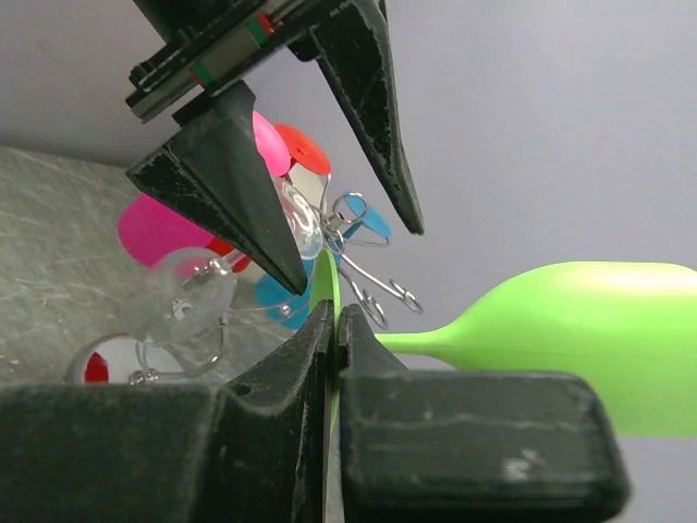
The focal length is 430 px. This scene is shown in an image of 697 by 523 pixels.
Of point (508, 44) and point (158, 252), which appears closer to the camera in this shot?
point (158, 252)

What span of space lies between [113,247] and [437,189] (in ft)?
1.729

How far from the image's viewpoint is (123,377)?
48.6cm

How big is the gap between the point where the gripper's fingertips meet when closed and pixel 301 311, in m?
0.340

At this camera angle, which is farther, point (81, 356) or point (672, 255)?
point (672, 255)

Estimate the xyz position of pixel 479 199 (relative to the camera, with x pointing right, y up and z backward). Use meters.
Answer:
(0.210, 0.100, -0.730)

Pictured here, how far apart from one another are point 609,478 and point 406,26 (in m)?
0.847

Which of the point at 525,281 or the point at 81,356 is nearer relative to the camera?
the point at 525,281

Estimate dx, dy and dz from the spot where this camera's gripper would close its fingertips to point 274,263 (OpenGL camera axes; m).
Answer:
(-0.030, 0.015, -0.026)

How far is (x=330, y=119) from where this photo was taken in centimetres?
82.1

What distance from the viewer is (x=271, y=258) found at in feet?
0.573

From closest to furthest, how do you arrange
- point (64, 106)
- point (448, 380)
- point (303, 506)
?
point (448, 380)
point (303, 506)
point (64, 106)

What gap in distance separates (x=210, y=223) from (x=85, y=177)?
637 millimetres

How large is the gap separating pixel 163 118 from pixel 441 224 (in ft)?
1.770

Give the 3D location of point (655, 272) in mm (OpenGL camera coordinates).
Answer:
(130, -6, -185)

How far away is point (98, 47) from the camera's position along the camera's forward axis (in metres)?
0.584

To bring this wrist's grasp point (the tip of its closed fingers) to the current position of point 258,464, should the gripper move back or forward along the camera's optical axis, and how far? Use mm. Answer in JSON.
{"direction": "back", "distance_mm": 105}

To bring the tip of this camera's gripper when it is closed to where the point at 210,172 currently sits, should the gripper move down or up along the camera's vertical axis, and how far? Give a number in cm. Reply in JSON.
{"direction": "up", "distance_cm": 4.9}

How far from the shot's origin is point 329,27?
0.435ft

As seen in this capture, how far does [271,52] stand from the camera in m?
0.135

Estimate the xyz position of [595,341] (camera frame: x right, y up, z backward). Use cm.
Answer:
(9.2, -3.2, -16.4)

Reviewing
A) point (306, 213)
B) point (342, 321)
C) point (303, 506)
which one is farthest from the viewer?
point (306, 213)

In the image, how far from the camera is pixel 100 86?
2.092 ft

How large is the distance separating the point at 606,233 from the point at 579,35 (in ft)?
1.015

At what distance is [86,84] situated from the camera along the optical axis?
24.41 inches

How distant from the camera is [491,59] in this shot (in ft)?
2.320

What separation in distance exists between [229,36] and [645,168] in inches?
27.31
